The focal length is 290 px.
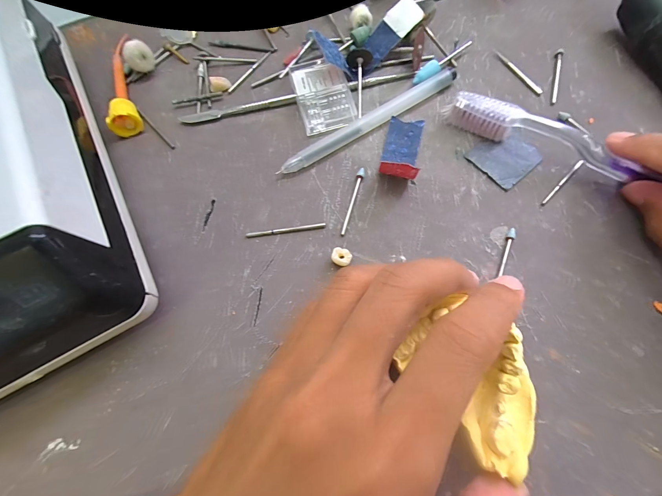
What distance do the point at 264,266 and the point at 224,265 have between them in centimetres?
2.2

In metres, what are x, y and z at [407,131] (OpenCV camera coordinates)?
(0.046, -0.070, 0.176)

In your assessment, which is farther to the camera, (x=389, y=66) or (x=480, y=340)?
(x=389, y=66)

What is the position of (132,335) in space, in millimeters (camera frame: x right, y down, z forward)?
(-99, 44, 145)

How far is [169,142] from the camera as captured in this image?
0.597ft

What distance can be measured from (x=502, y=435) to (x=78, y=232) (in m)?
0.174

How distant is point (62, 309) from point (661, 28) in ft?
1.089

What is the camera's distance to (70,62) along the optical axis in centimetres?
17.6

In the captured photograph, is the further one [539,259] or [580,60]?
[580,60]

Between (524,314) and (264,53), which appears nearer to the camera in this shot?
(524,314)

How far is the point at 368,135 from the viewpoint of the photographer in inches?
7.09

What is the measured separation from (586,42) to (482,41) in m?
0.069

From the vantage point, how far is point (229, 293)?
0.152 m

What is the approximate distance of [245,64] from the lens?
20.0 centimetres

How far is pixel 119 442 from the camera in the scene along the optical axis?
0.133 metres

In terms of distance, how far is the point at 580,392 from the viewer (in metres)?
0.132

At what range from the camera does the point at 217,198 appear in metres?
0.170

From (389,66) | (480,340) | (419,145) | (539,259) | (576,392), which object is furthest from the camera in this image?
(389,66)

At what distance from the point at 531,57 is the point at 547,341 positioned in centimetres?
18.4

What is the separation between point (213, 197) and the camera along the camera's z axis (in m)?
0.170

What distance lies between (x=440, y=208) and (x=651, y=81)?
0.163 meters

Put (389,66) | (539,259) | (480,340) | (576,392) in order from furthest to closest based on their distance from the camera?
(389,66)
(539,259)
(576,392)
(480,340)

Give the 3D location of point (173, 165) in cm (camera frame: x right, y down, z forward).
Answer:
(-9.6, -5.0, 17.8)
